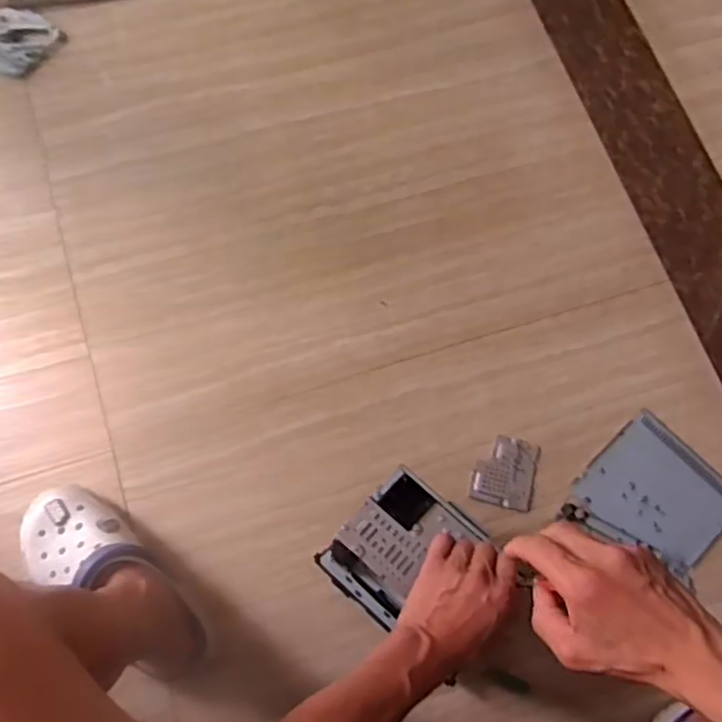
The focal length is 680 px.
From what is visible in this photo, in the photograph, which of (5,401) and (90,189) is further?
(90,189)

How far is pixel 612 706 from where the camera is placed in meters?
0.719

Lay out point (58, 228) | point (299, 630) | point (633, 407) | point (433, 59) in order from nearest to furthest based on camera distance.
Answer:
point (299, 630), point (633, 407), point (58, 228), point (433, 59)

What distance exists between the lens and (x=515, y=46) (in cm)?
108.1

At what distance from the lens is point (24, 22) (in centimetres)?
111.1

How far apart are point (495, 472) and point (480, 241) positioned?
34.4cm

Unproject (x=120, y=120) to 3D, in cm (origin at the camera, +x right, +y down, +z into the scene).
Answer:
(-34.3, -34.0, 105.8)

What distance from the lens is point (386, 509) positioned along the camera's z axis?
25.86 inches

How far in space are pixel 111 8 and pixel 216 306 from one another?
1.668ft

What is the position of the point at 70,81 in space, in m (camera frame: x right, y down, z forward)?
(-0.419, -0.399, 1.080)

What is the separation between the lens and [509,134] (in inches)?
40.53

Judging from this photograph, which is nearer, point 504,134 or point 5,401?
point 5,401

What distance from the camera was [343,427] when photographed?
35.54 inches

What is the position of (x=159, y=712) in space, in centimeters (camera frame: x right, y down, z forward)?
(-23.1, 40.6, 76.5)

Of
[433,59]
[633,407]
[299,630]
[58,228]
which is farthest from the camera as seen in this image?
[433,59]

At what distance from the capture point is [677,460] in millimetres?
837

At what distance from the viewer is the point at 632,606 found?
40.9 centimetres

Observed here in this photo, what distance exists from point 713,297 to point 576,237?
20.6cm

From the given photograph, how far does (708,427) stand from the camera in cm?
86.2

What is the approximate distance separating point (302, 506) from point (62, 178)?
56.7 centimetres

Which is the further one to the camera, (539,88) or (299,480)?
(539,88)

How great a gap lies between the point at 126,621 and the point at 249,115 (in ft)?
2.542

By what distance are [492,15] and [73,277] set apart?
0.740 meters
